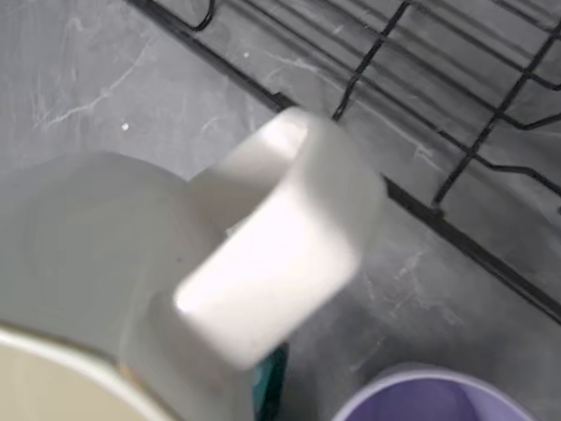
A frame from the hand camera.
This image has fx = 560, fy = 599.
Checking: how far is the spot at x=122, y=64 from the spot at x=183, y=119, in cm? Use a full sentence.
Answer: The real-world distance between the spot at x=122, y=64 and the spot at x=183, y=119 is approximately 6.1 centimeters.
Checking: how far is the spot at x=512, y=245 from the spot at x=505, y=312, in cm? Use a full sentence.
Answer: The real-world distance between the spot at x=512, y=245 and the spot at x=505, y=312 is approximately 3.4 centimeters.
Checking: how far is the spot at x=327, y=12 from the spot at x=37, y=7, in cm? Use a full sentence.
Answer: The real-world distance between the spot at x=327, y=12 and the spot at x=37, y=7 is approximately 21.5 centimeters.
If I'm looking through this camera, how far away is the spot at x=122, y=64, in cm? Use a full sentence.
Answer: The range from the camera to the spot at x=122, y=64 is 37.6 centimeters.
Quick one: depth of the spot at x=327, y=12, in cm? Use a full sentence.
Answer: From where the picture was taken, the spot at x=327, y=12 is about 35.6 centimeters away.
